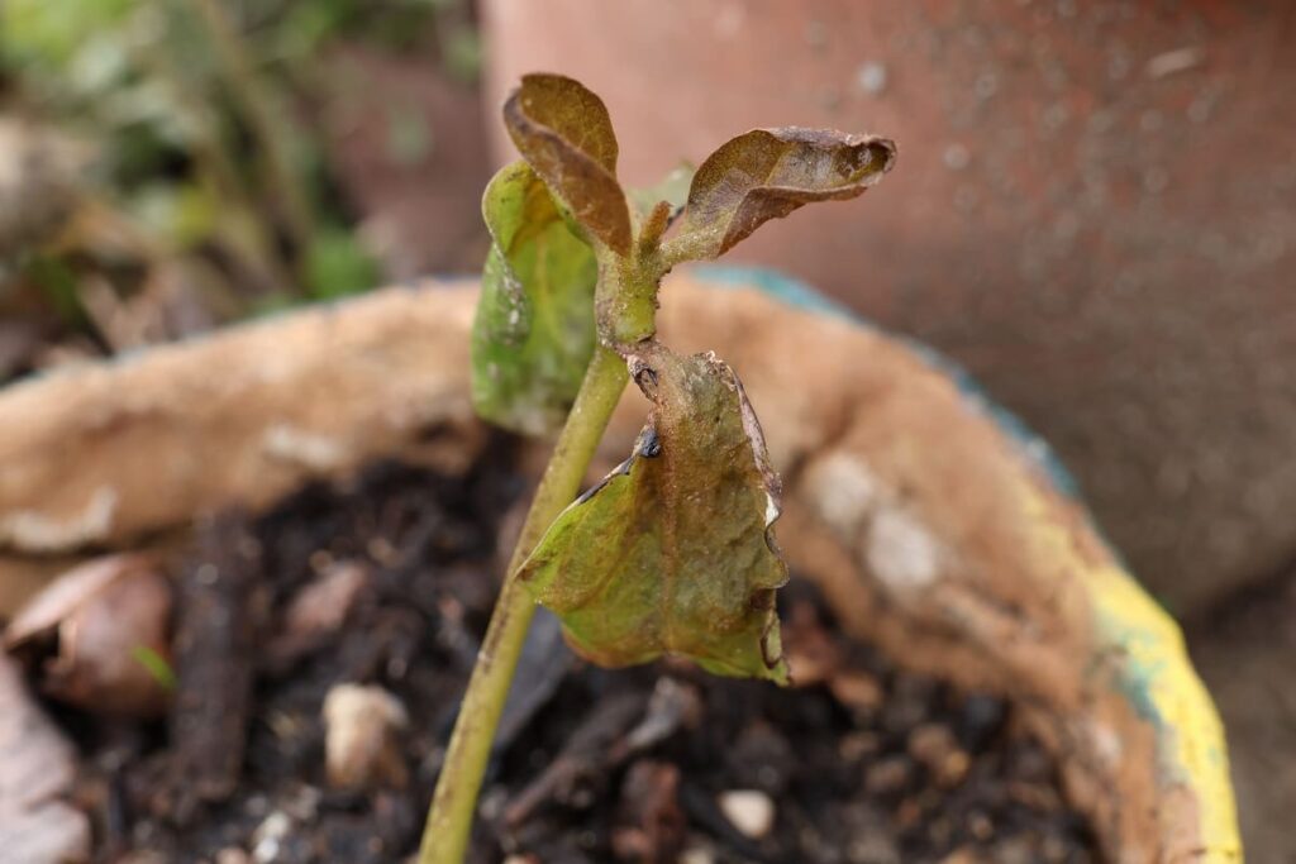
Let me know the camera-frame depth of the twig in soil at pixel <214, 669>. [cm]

Along the camera's viewing axis, the twig in soil at pixel <214, 669> is 25.4cm out.

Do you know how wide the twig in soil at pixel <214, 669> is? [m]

To fit around the twig in soil at pixel <214, 669>, the fingers should spread 0.010m.

